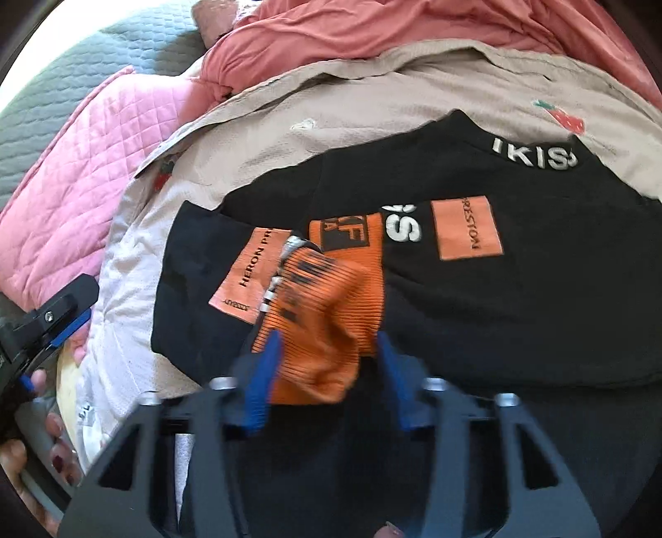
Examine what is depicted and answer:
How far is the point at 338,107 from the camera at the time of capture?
0.26m

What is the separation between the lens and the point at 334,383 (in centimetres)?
11.3

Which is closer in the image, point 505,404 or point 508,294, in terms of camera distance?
point 505,404

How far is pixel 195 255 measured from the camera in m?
0.19

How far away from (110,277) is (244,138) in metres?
0.29

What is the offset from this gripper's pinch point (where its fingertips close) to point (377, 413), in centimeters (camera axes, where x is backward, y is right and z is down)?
(1.3, 2.4, 3.7)

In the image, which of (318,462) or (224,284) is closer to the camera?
(318,462)

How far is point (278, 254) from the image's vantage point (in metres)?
0.17

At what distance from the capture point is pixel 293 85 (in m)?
0.29

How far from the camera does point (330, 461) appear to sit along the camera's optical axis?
108 mm

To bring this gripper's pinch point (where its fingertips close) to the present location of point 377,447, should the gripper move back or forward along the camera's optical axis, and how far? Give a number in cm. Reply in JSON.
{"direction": "back", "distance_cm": 2.3}

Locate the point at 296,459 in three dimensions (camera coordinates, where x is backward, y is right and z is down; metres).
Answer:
(-0.113, -0.018, 0.104)

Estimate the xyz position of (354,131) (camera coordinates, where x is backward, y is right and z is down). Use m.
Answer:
(-0.221, 0.025, -0.137)

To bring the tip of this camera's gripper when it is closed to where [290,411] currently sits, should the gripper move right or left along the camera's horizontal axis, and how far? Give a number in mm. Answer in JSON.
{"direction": "left", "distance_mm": 23}

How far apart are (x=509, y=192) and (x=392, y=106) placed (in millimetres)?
162

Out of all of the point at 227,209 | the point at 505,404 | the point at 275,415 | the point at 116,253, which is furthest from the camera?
the point at 116,253

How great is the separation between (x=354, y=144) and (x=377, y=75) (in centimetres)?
17.8

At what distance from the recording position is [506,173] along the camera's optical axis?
0.479 ft

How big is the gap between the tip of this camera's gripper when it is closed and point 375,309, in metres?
0.03

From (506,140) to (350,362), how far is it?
214 mm

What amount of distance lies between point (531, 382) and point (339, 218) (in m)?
0.15

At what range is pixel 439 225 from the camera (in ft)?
0.48

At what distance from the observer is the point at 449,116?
0.17 m

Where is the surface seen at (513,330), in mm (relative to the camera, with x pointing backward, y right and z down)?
(-107, 99, 31)

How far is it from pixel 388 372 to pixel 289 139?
25.9 centimetres

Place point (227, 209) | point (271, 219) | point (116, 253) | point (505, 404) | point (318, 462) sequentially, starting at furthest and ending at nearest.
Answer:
point (116, 253)
point (227, 209)
point (271, 219)
point (318, 462)
point (505, 404)

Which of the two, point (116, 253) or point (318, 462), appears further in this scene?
point (116, 253)
